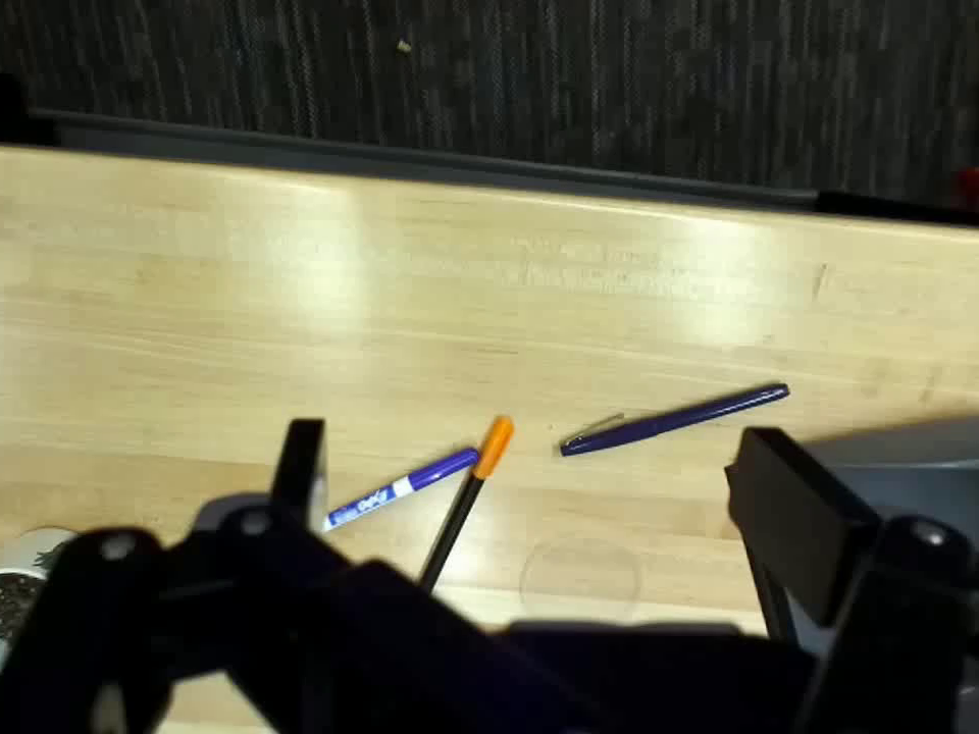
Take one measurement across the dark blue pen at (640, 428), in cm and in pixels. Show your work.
Physical span ~ 14.2 cm
Edge pixels: (560, 450), (788, 390)
Span in pixels = sqrt((788 - 560)**2 + (450 - 390)**2) = 236 px
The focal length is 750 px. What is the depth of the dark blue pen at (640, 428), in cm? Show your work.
Depth = focal length * physical span / span in pixels = 750 * 14.2 / 236 = 45.1 cm
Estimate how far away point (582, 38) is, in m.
1.26
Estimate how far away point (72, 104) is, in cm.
128.0
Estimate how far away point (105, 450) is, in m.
0.48
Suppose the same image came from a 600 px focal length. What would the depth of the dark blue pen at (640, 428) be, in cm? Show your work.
Depth = focal length * physical span / span in pixels = 600 * 14.2 / 236 = 36.1 cm
